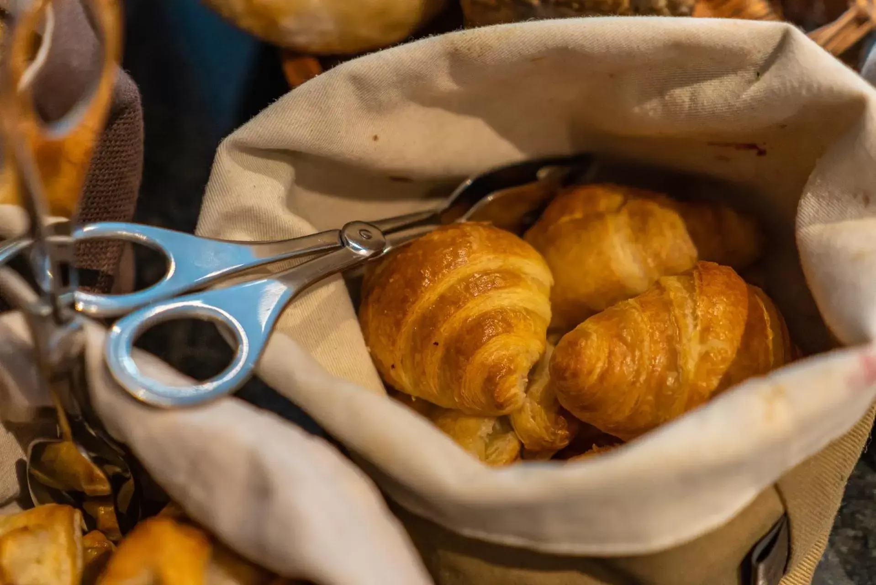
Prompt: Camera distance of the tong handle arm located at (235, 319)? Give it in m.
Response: roughly 0.313 metres

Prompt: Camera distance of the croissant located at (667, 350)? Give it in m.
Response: roughly 0.351 metres

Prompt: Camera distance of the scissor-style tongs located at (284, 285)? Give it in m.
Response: roughly 0.327 metres

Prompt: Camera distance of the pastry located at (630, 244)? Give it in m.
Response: roughly 0.385 metres

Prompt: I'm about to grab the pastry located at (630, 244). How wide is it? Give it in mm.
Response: roughly 45 millimetres

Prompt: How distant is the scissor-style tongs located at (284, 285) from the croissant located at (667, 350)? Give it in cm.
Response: roughly 14.5 centimetres

